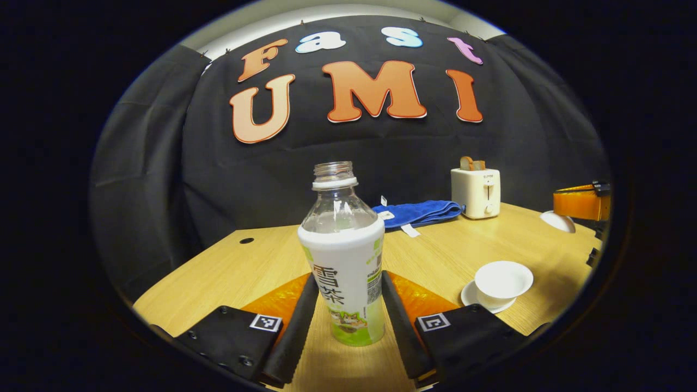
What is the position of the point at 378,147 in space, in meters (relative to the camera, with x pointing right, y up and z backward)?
(0.104, 0.207, -0.580)

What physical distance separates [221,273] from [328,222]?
0.424 metres

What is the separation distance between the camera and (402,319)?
7.1 centimetres

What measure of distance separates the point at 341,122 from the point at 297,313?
0.603 m

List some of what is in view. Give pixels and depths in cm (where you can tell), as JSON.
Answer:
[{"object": "wooden table", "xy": [228, 271], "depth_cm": 32.1}, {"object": "water bottle", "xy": [343, 256]}, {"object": "white teacup", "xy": [502, 283]}]

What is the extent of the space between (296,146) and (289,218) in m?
0.318

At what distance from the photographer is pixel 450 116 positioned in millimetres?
530

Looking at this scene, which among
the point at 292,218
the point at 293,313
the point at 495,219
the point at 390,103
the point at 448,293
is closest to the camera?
the point at 293,313

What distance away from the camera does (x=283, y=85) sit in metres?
0.519

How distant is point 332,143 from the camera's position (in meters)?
0.572

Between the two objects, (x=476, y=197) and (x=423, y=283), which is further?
(x=476, y=197)

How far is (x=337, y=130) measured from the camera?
558 millimetres

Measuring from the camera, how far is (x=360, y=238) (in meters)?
0.092

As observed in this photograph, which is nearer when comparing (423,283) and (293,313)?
(293,313)

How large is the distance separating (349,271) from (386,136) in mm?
573

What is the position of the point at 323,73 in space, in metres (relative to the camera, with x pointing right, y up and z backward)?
(-0.099, 0.558, -0.504)

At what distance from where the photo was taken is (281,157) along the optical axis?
58.2 centimetres

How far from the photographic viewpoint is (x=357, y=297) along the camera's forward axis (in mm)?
105
